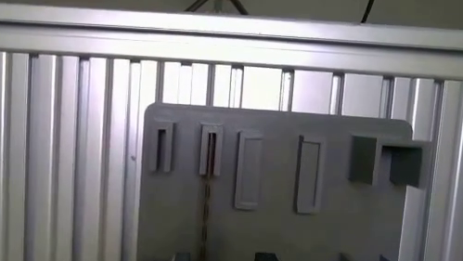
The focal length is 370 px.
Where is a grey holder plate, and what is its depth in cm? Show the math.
Location: (308, 189)
Opposite edges: (139, 228), (398, 245)
Span in pixels = √((398 - 139)² + (245 - 228)²) = 260 px
Actual span ≈ 20.4 cm
Depth = focal length · actual span / span in pixels = 370 · 20.4 / 260 = 29.0 cm
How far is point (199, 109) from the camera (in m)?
0.277
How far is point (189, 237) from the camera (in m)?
0.285
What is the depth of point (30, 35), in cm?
28.2
